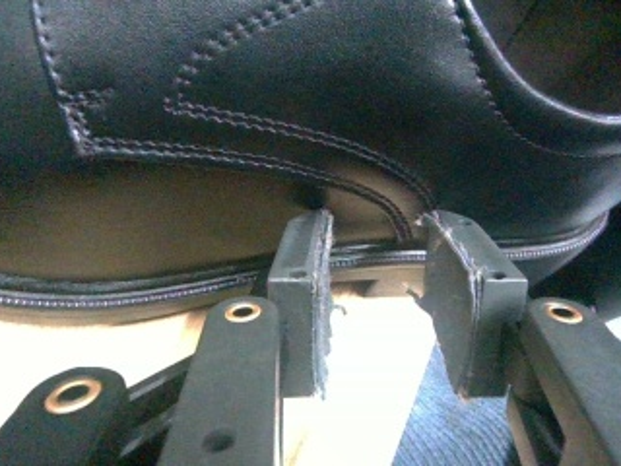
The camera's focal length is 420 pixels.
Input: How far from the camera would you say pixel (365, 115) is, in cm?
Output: 8
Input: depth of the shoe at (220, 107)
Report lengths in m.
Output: 0.08
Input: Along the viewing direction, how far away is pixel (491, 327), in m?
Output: 0.07
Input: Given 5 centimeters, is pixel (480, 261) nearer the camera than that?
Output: no
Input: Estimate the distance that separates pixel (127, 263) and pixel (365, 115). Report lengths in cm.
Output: 6
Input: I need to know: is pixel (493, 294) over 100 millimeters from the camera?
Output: no
